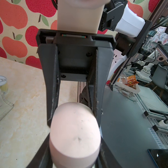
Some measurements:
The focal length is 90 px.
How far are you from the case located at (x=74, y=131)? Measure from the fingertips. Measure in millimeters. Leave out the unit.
33
